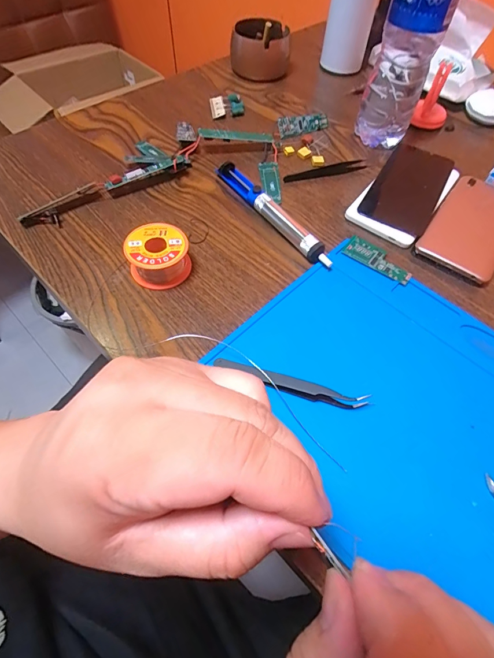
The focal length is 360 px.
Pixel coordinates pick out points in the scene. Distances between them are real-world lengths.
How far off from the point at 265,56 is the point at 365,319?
448 mm

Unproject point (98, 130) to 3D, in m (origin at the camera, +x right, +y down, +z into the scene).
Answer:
(-0.184, -0.247, 0.462)

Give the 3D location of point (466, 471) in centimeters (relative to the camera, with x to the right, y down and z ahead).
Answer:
(15.6, 10.1, 24.8)

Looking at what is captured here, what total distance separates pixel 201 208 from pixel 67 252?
13.9 cm

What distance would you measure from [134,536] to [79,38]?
1.523 m

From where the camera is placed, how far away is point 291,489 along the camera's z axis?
11.2cm

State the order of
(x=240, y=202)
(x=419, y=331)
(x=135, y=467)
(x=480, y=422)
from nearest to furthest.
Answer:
(x=135, y=467) → (x=480, y=422) → (x=419, y=331) → (x=240, y=202)

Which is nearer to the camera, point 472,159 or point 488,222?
point 488,222

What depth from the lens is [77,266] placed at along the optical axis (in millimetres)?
340

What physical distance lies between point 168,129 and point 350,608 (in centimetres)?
52.0

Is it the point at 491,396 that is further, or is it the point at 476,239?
the point at 476,239

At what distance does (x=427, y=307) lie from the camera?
32.1 cm

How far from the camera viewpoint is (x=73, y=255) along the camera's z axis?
1.142ft

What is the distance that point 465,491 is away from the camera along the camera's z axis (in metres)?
0.241

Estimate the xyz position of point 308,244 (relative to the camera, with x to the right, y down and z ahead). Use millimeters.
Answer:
(60, -78, 341)

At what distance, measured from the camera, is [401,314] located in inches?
12.48

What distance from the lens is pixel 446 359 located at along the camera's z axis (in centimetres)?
29.5

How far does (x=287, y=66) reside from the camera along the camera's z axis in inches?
22.04

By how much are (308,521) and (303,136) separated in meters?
0.466

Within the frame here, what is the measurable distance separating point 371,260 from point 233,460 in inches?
11.48

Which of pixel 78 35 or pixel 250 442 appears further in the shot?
pixel 78 35

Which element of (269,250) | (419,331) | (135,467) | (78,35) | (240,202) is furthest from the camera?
(78,35)

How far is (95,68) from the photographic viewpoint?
3.361ft
